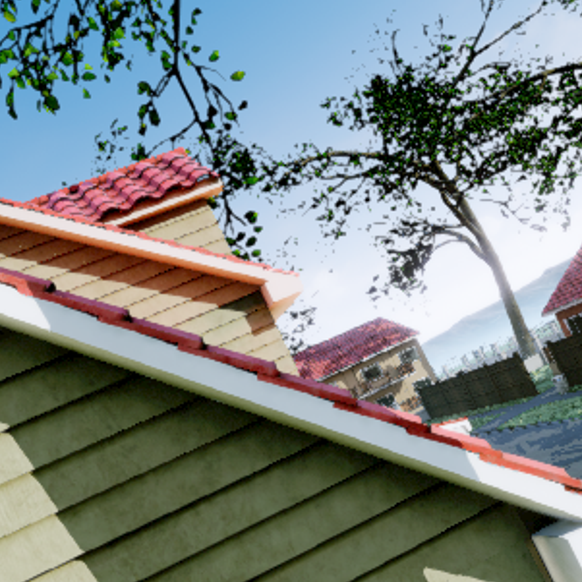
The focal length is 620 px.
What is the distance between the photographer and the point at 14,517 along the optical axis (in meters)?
2.85

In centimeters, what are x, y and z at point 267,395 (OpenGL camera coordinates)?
(-13, -54, -311)

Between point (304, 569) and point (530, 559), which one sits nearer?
point (304, 569)

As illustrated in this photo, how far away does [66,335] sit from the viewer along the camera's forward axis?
2935 millimetres

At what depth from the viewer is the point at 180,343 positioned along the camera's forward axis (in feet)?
10.1

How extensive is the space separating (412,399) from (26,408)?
2131 inches

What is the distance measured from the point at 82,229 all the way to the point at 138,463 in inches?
229

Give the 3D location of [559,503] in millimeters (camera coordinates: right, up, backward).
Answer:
(1408, -1149, -3353)

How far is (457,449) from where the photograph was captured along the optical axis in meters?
3.29

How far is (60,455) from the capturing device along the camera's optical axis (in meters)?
3.01

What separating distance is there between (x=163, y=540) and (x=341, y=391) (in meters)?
1.24

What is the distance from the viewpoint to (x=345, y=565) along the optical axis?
3229 mm

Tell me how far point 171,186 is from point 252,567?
7.06 metres

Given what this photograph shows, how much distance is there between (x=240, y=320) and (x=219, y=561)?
580 cm

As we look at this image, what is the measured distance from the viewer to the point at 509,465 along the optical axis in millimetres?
3338

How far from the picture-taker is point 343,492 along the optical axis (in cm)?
336

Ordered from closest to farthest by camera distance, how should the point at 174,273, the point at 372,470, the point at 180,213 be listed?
the point at 372,470, the point at 174,273, the point at 180,213

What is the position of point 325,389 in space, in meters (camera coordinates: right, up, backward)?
(0.17, -0.54, -3.32)

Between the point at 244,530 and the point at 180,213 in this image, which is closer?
the point at 244,530

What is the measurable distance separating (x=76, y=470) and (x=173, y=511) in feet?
1.82

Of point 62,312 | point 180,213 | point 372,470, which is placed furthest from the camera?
point 180,213

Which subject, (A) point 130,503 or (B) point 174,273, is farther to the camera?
(B) point 174,273

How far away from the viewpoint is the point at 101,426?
312cm
